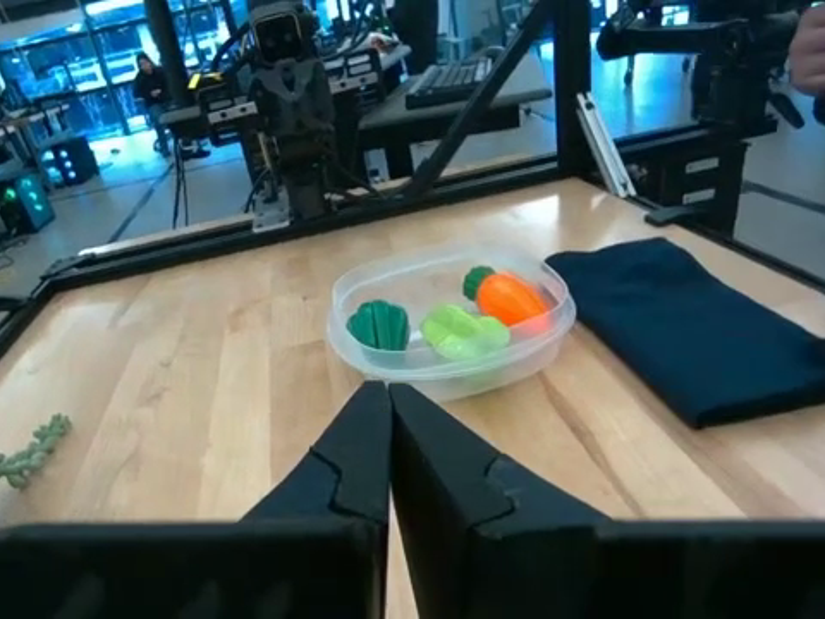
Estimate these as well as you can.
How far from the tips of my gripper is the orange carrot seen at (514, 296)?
About 329 mm from the orange carrot seen at (514, 296).

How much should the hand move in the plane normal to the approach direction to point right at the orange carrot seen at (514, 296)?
The sideways and vertical offset from the gripper's axis to the orange carrot seen at (514, 296) is 118 mm to the right and 73 mm down.

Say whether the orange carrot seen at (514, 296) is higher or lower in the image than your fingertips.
In the image, the orange carrot seen at (514, 296) appears higher than the fingertips.

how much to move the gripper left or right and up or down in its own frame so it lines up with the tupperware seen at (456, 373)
The in-plane displacement from the gripper axis to the tupperware seen at (456, 373) amounts to 62 mm to the right and 100 mm down.

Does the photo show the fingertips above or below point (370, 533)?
In the photo, the fingertips are above point (370, 533).

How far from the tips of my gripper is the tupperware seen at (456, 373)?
About 252 mm from the tupperware seen at (456, 373).

